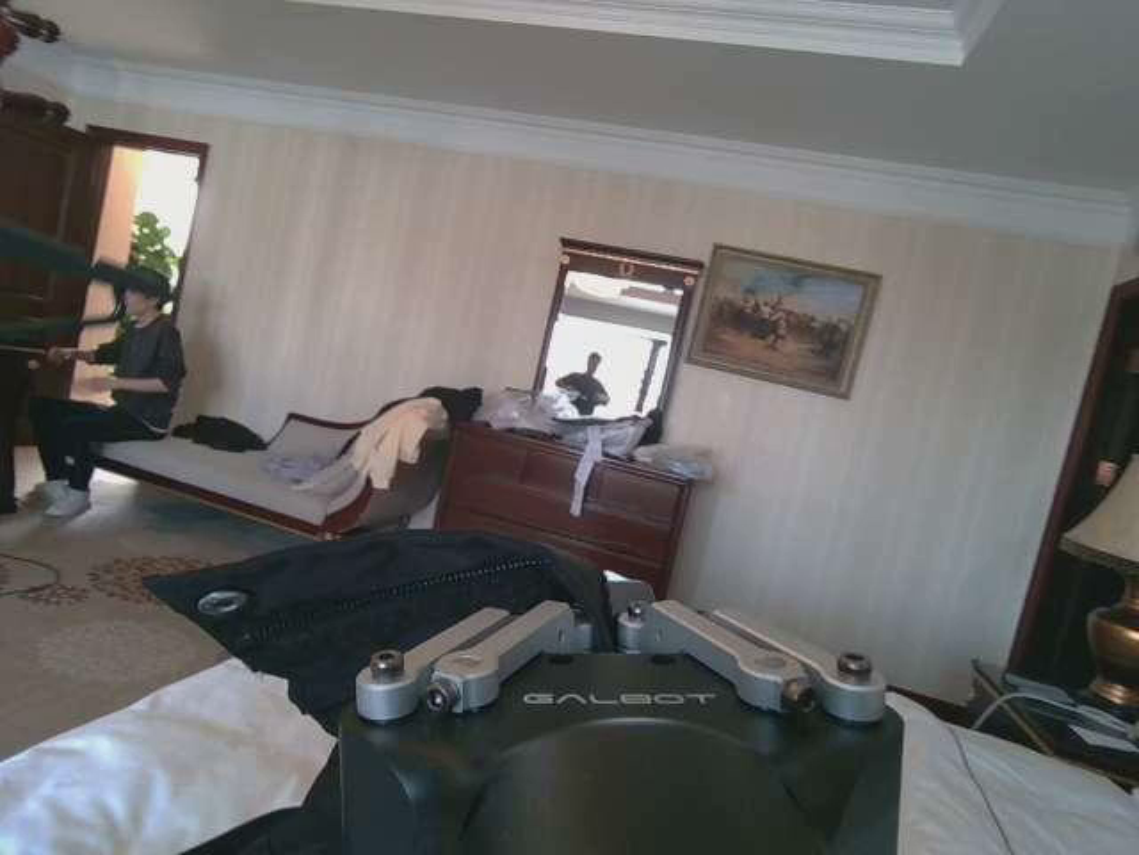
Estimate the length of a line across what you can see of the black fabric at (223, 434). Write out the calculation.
Actual span ≈ 44.4 cm
Edge pixels: (190, 424), (265, 447)
Apparent span = √((265 − 190)² + (447 − 424)²) = 78 px
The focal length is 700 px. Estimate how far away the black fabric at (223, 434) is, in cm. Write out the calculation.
Depth = focal length × actual span / apparent span = 700 × 44.4 / 78 = 398.5 cm
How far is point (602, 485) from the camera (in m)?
3.204
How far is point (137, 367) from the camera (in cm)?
358.3
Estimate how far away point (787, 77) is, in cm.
271.9
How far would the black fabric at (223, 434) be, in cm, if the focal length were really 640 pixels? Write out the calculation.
Depth = focal length × actual span / apparent span = 640 × 44.4 / 78 = 364.3 cm
